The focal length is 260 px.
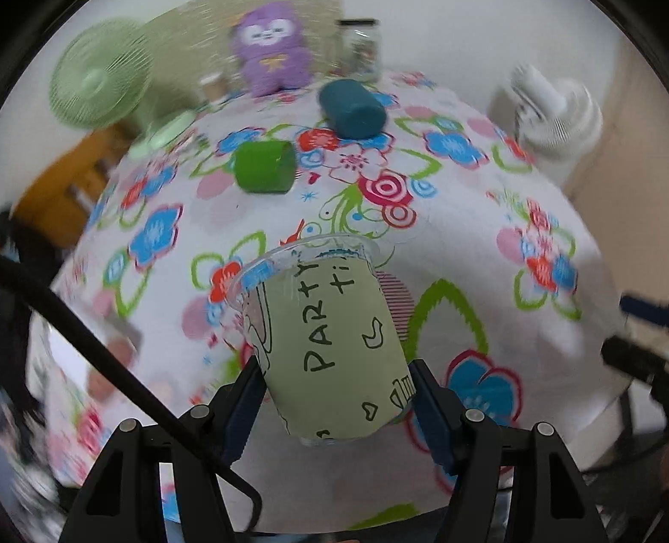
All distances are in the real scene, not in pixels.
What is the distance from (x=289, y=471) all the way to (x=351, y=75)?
1.892 ft

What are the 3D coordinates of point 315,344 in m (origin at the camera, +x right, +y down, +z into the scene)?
(-0.006, 0.024, 0.083)

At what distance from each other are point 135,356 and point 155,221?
0.552 ft

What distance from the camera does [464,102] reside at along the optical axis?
0.358 metres

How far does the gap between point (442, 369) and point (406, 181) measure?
0.178 metres

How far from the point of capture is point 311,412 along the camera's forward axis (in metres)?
0.078

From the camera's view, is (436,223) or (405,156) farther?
(405,156)

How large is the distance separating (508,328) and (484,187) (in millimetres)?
153

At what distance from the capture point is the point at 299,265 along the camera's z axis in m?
0.093

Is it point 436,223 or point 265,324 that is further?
point 436,223

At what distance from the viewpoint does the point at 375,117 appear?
26.4 cm

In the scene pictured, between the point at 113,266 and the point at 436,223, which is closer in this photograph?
the point at 436,223

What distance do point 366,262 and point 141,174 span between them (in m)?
0.459

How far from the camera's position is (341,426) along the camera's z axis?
0.074 meters

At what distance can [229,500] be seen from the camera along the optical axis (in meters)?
0.114

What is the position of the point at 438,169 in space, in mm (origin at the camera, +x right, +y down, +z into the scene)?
(110, -112, 252)

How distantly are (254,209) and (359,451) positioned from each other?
22.4cm

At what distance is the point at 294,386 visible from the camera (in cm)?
8.2

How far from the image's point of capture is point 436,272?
0.189 meters

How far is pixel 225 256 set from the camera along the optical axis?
0.218 meters

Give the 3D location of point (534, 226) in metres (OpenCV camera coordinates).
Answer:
(0.198, -0.050, 0.204)

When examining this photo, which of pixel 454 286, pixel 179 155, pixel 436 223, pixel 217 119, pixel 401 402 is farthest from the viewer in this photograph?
pixel 217 119

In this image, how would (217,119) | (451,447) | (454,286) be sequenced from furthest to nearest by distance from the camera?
(217,119) → (454,286) → (451,447)
